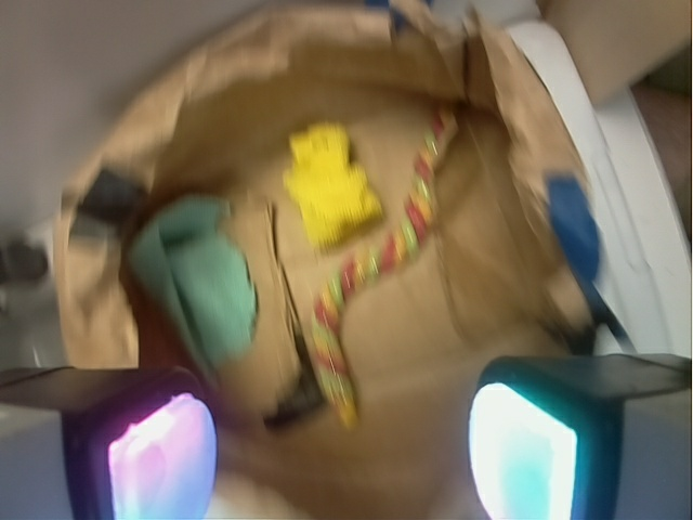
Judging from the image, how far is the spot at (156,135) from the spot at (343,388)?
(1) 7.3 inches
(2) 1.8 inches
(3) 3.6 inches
(1) 7.3 inches
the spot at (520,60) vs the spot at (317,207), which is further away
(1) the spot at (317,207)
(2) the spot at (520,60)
(1) the spot at (317,207)
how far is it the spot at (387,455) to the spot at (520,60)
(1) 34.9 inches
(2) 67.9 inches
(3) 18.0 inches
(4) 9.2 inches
(4) 9.2 inches
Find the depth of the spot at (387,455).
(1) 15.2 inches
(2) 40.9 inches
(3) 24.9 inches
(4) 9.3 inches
(4) 9.3 inches
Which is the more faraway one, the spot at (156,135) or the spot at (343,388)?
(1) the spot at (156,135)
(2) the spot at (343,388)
(2) the spot at (343,388)
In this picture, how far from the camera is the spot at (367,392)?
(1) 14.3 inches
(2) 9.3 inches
(2) 9.3 inches
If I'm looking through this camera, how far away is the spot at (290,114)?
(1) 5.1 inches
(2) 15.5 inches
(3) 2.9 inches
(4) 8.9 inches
(4) 8.9 inches
